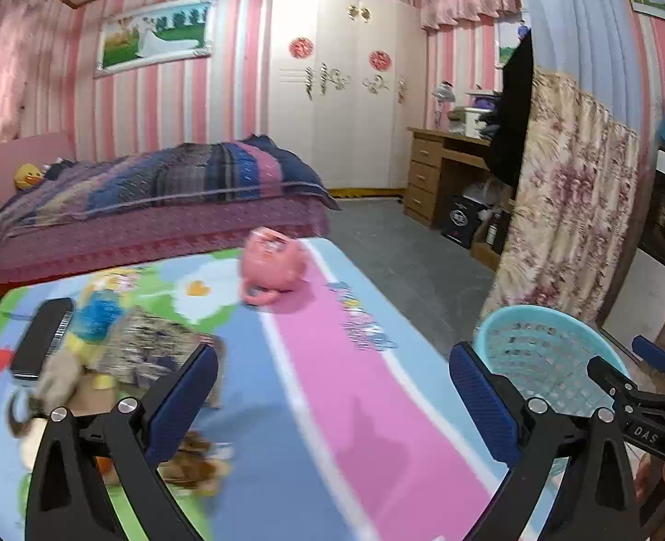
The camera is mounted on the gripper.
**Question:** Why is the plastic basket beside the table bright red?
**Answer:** It isn't red; it's light blue.

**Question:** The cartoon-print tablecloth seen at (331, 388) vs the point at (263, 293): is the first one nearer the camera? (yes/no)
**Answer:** yes

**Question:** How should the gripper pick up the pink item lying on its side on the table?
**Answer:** Grip it gently around its body or by the handle, and turn it upright slowly in case something is inside.

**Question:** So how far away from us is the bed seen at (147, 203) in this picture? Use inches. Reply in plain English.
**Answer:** Seen from the camera, the bed seen at (147, 203) lies at a depth of 35.0 inches.

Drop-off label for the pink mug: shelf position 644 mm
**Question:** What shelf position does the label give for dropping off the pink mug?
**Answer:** The label gives a shelf position of 644 mm.

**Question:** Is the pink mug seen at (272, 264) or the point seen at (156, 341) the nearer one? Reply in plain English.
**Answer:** For the pink mug seen at (272, 264) versus the point seen at (156, 341), closer to the camera is the point seen at (156, 341).

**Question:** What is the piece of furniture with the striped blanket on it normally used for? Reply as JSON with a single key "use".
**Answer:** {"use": "sleeping"}

